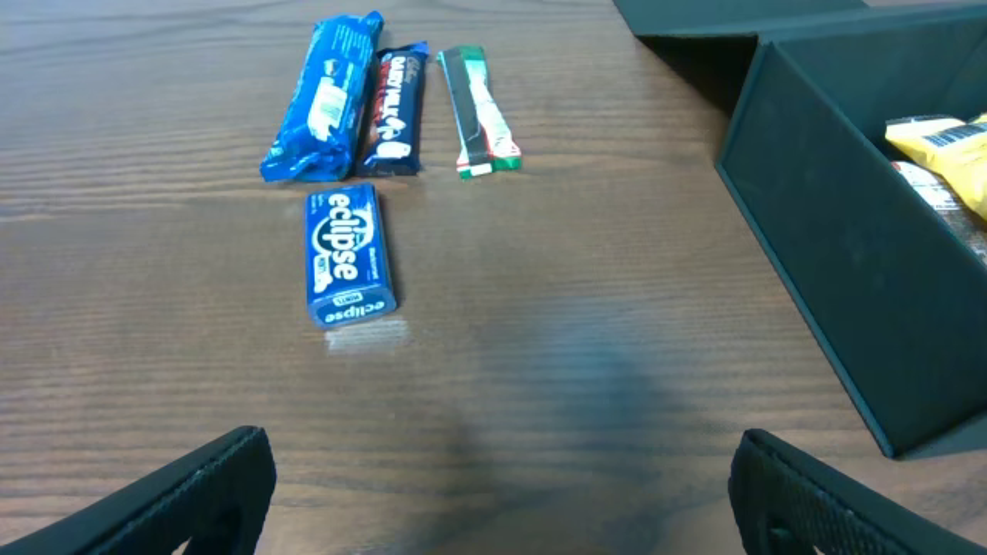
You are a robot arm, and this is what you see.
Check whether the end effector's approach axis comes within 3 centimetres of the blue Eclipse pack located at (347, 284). no
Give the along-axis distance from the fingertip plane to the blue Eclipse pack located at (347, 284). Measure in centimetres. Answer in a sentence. For the fingertips to be even with the blue Eclipse pack located at (347, 284), the arm must advance 13.8 centimetres.
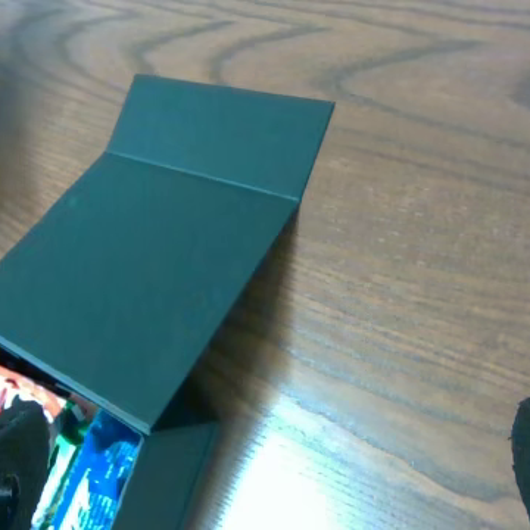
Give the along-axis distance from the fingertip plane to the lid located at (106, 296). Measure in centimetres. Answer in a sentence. For the fingertips to be even with the lid located at (106, 296), the arm must advance 21.8 centimetres.
